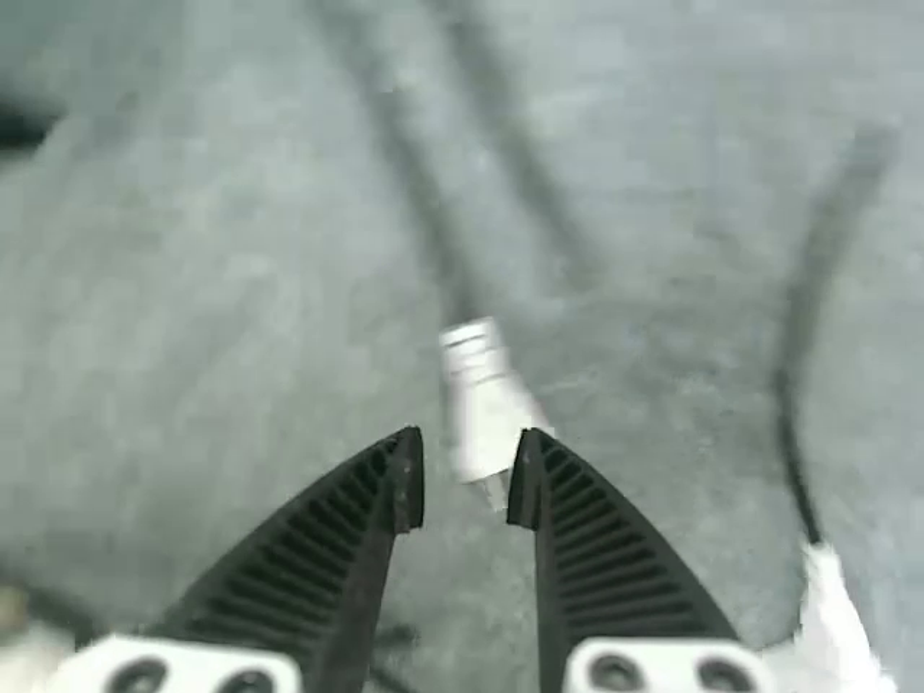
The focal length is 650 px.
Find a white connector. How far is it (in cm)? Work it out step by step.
Position in the image: (493, 404)
Opposite edges: (452, 431), (528, 393)
Size in pixels = sqrt((528 - 452)^2 + (431 - 393)^2) = 85 px
Real size ≈ 2.3 cm
Depth = focal length * real size / size in pixels = 650 * 2.3 / 85 = 17.6 cm
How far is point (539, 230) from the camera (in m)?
0.172
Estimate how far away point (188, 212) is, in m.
0.154
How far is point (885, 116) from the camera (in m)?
0.188
